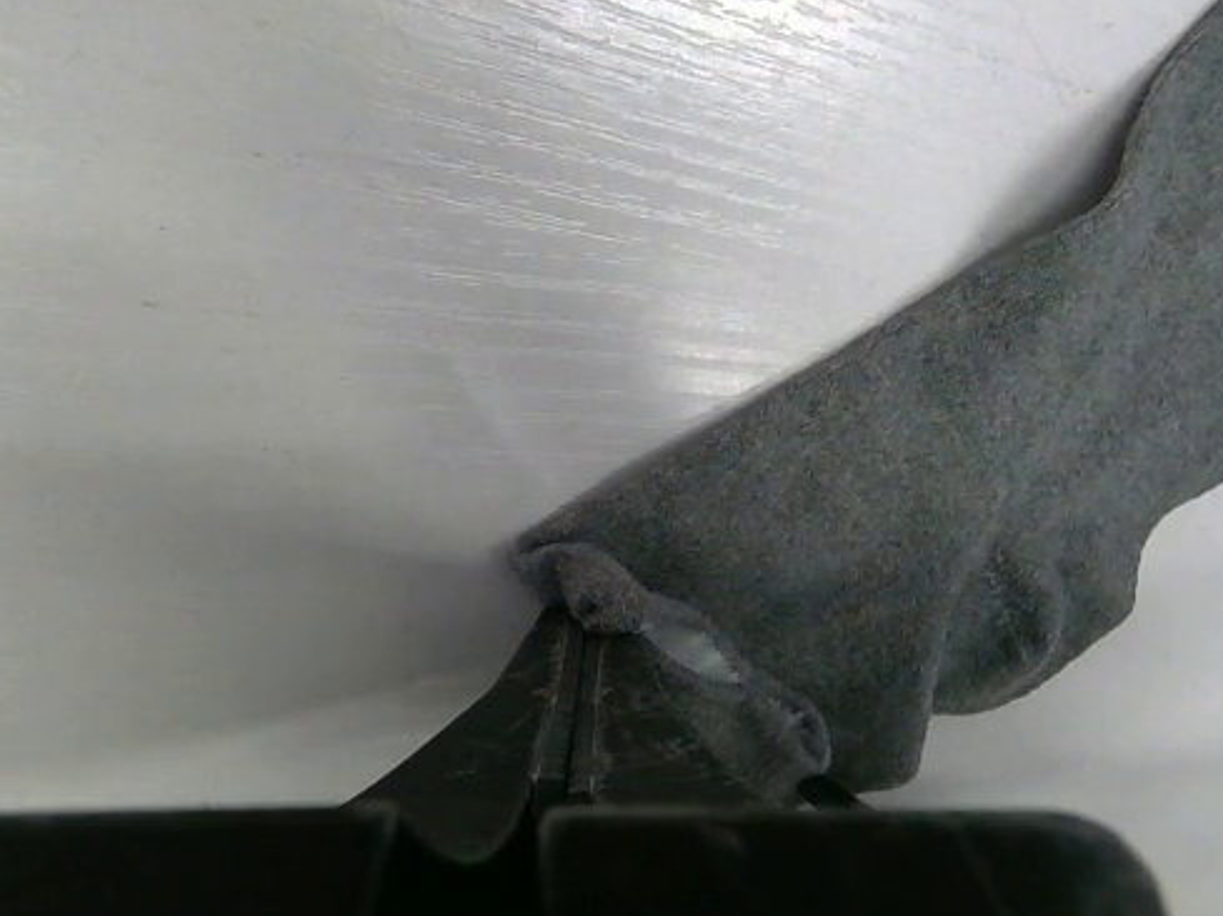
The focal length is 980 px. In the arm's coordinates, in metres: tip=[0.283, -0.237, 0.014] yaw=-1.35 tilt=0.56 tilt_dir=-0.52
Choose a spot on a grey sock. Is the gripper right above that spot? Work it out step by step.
Grey sock: at (911, 529)
Going straight down, the gripper lands at: (579, 616)
Offset right in the image ≈ 0.060 m
Offset up in the image ≈ 0.005 m
Image right, in the arm's axes = (cos(yaw), sin(yaw)) = (cos(-1.35), sin(-1.35)) = (0.219, -0.976)
Image up, in the arm's axes = (-sin(yaw), cos(yaw)) = (0.976, 0.219)
Move = offset right × image right + offset up × image up = 0.060 × (0.219, -0.976) + 0.005 × (0.976, 0.219) = (0.018, -0.057) m
Target = tip + move = (0.283, -0.237) + (0.018, -0.057) = (0.301, -0.294) m
Length of the move = √(0.018² + (-0.057)²) = 0.060 m
Lined up (within 0.02 m)? 0.060 ≥ 0.02, so no
